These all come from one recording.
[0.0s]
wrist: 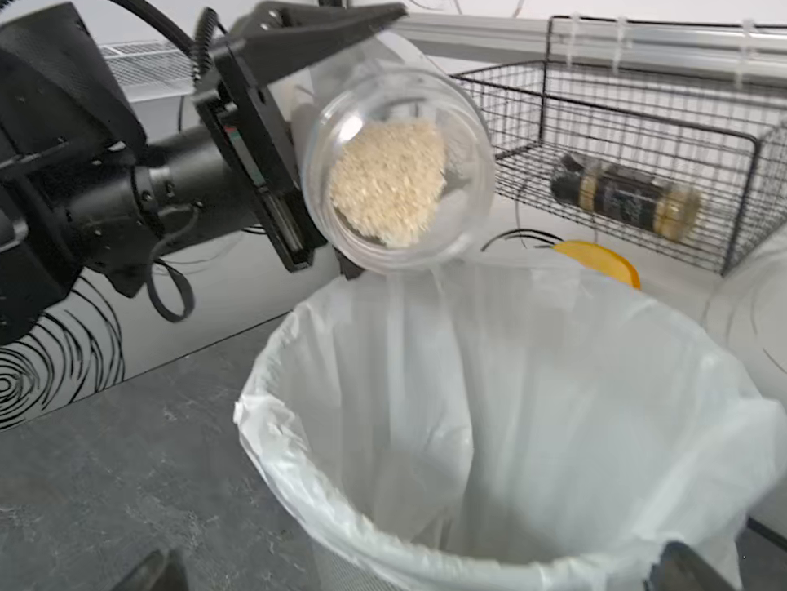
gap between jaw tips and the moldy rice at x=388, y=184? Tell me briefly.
15.4 cm away.
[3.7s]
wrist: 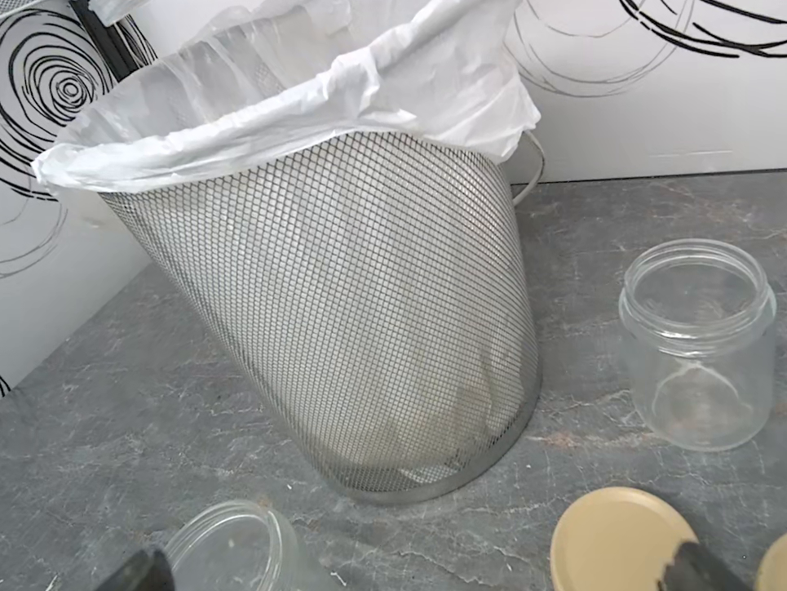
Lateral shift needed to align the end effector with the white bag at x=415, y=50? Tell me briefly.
Maybe 0.4 cm left.
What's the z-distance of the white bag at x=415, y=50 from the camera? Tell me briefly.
23.4 cm or so.
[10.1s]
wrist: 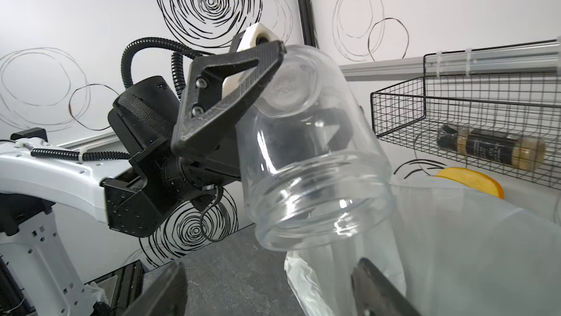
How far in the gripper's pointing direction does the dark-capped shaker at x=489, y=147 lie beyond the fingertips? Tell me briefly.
Something like 21.2 cm.
